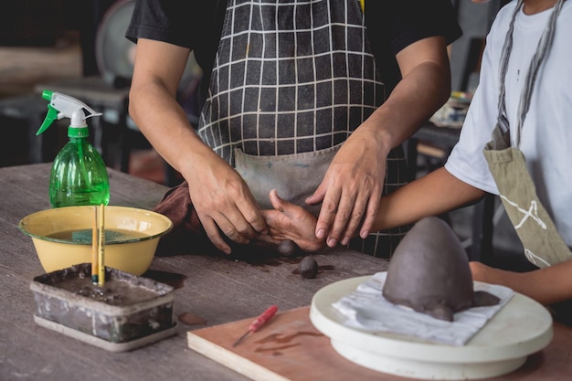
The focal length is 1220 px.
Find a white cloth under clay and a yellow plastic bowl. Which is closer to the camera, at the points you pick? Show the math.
White cloth under clay: pixel (411, 321), depth: about 143.0 cm
Yellow plastic bowl: pixel (76, 237), depth: about 176.5 cm
Depths: 143.0 < 176.5
Answer: white cloth under clay
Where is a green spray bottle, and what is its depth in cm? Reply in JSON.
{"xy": [75, 156], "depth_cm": 200.1}
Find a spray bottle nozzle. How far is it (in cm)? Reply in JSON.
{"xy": [65, 111], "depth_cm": 200.7}
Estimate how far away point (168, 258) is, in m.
1.88
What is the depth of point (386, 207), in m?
1.96
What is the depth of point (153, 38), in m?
2.06
